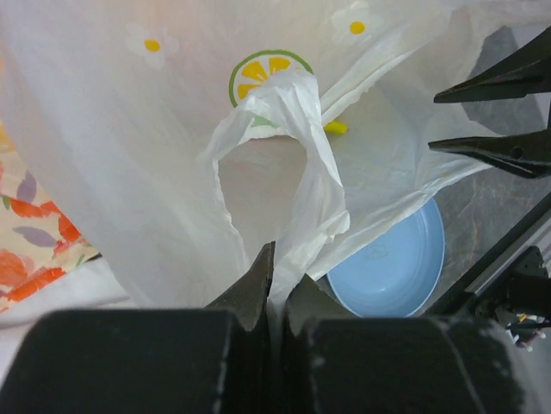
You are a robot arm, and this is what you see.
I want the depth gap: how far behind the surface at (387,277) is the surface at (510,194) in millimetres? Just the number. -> 126
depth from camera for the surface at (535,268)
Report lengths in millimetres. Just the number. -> 589
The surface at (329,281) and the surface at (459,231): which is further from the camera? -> surface at (459,231)
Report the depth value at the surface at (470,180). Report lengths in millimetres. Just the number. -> 540
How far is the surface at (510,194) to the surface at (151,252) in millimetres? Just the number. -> 598
